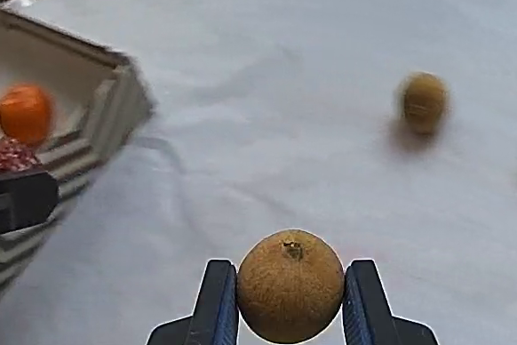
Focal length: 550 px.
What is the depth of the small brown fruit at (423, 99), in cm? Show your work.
Actual size ≈ 2.6 cm
Endpoints: (423, 73), (423, 134)
Size in pixels = 134 - 73 = 61 px
Depth = focal length · actual size / size in pixels = 550 · 2.6 / 61 = 23.4 cm
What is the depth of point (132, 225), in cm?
23.6
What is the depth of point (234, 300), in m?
0.112
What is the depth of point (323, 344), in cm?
19.0
